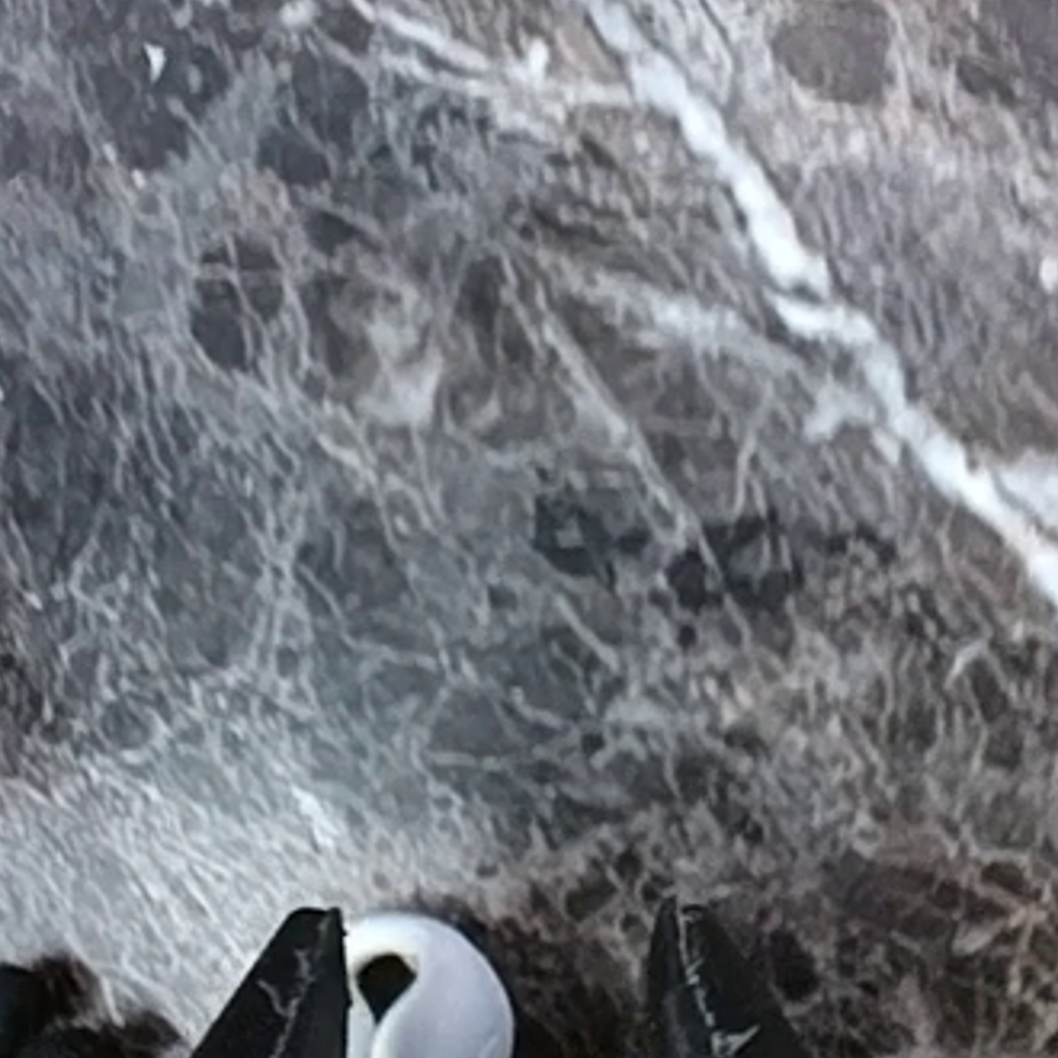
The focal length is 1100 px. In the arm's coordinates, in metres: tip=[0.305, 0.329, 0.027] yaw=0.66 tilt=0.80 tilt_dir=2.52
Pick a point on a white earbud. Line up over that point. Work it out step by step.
White earbud: at (434, 1053)
Spot straight below the gripper: (542, 927)
Offset right in the picture ≈ -0.009 m
Offset up in the picture ≈ -0.013 m
Picture right, in the arm's axes = (cos(yaw), sin(yaw)) = (cos(0.66), sin(0.66)) = (0.790, 0.613)
Picture up, in the arm's axes = (-sin(yaw), cos(yaw)) = (-0.613, 0.790)
Move = offset right * picture right + offset up * picture up = -0.009 * (0.790, 0.613) + (-0.013) * (-0.613, 0.790) = (0.001, -0.016) m
New position = tip + move = (0.305, 0.329) + (0.001, -0.016) = (0.306, 0.313) m
Distance to move = sqrt(0.001^2 + (-0.016)^2) = 0.016 m
Lined up before the move (within 0.02 m)? 0.016 < 0.02, so yes
